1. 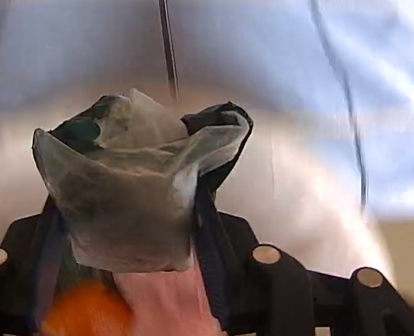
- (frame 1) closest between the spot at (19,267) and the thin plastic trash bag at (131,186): spot at (19,267)
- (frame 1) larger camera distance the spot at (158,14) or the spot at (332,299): spot at (158,14)
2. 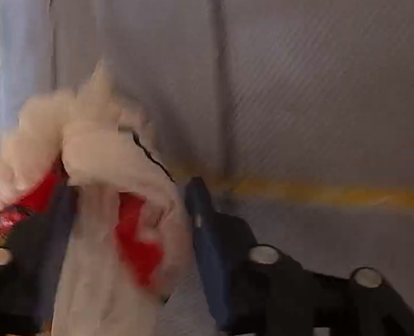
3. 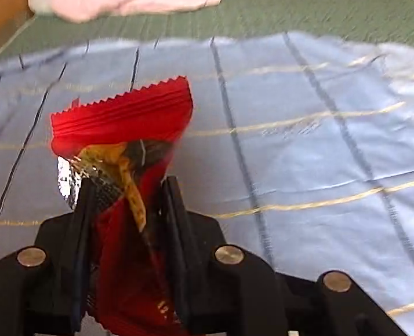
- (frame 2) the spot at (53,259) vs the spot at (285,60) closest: spot at (53,259)
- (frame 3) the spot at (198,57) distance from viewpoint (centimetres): 69.5
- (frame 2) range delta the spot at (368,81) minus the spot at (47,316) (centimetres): 2.9
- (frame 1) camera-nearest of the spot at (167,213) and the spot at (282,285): spot at (282,285)
